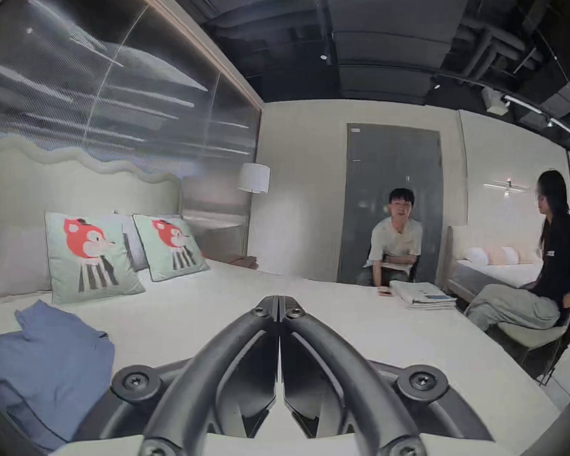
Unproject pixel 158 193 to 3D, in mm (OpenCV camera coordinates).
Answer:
(-964, -245, 1355)

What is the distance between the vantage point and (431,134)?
2275 millimetres

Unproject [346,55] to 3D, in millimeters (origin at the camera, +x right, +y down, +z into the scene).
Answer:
(707, -1943, 1701)

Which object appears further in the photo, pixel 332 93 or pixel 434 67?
pixel 332 93

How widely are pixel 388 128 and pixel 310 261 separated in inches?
87.43

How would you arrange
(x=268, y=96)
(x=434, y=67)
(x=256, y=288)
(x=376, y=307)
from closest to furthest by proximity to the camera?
(x=376, y=307) < (x=256, y=288) < (x=434, y=67) < (x=268, y=96)

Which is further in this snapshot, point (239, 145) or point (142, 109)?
point (239, 145)

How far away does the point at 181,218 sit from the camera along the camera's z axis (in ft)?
4.914

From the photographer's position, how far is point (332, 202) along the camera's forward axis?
274.0 cm

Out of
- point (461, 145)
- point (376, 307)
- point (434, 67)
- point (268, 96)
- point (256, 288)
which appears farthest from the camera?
point (268, 96)

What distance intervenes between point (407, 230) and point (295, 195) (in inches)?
68.49

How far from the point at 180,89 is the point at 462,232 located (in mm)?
3615

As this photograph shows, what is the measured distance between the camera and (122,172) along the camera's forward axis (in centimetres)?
103.9

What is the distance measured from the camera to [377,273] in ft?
4.614

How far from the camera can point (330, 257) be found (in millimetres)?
2772

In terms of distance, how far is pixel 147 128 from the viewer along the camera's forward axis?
3.928ft

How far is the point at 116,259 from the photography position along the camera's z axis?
659 mm

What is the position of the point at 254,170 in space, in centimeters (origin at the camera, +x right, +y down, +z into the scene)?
(-34.3, -63.1, 219.3)

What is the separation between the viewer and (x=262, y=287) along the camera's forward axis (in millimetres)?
1054

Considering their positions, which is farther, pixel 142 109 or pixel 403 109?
pixel 403 109

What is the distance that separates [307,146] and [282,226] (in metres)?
1.232

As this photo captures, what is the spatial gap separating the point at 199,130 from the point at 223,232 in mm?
1223

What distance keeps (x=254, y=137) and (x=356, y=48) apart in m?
1.973
